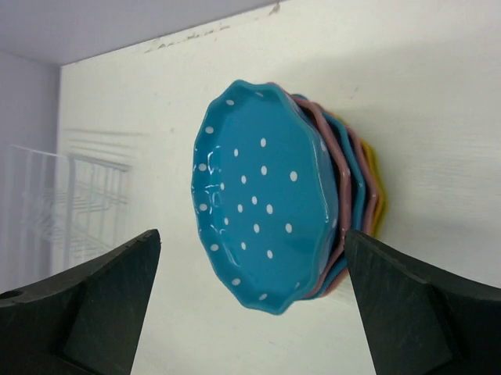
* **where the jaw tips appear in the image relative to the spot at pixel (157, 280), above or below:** above
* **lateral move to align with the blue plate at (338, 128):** right 2.7 inches
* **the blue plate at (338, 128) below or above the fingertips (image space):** above
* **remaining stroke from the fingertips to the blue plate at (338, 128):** 4.3 inches
